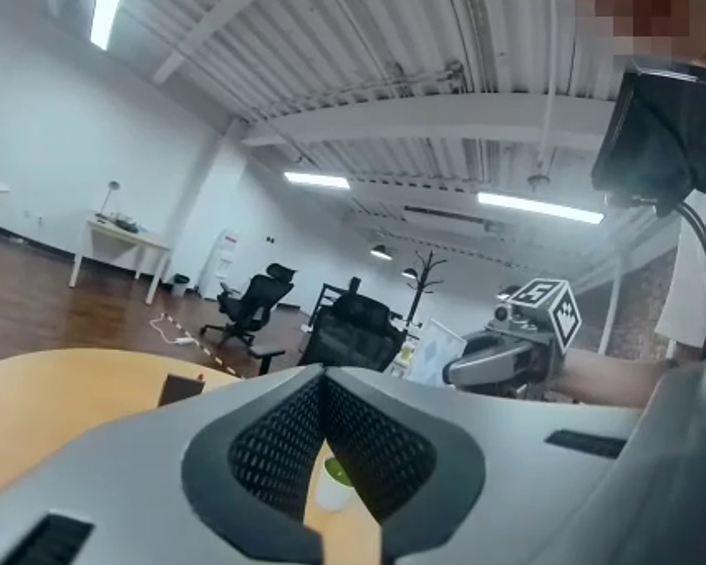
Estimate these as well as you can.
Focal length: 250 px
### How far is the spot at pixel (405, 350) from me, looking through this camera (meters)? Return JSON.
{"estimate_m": 2.074}

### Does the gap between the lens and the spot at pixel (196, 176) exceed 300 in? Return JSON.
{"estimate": false}

